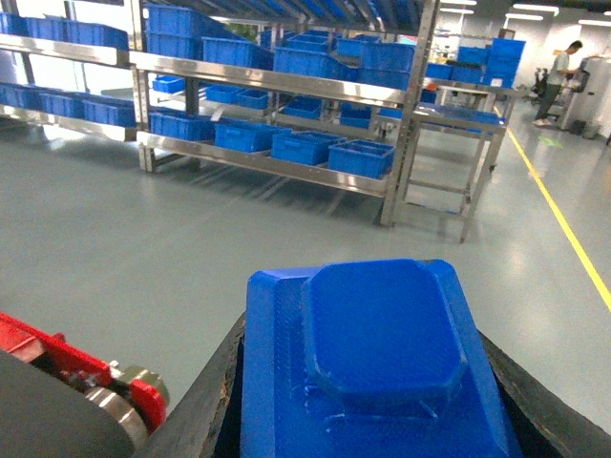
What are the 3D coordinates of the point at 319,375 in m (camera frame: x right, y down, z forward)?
(0.001, 0.022, 0.062)

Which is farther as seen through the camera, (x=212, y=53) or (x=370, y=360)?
(x=212, y=53)

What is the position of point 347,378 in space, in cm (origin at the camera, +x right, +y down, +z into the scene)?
(0.5, 2.3, 6.2)

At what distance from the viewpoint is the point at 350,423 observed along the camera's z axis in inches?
2.51

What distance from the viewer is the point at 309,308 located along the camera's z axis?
0.224ft

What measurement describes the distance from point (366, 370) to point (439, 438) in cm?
1.6

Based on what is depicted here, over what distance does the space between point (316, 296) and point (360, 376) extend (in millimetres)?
16

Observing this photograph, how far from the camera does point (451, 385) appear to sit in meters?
0.062

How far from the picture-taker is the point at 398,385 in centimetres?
6.1

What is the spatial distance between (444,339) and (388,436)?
19 millimetres

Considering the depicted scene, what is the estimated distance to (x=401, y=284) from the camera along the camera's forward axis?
7.2 centimetres

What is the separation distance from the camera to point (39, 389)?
37.5 cm

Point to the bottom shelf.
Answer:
(277,167)

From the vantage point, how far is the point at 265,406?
6.5 cm

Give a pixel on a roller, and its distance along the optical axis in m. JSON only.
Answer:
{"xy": [104, 391], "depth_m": 0.391}

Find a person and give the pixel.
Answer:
[557,72]

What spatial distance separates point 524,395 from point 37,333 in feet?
1.695

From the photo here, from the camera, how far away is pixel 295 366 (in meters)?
0.069

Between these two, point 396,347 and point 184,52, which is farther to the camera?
point 184,52

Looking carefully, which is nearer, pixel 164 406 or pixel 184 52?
pixel 164 406
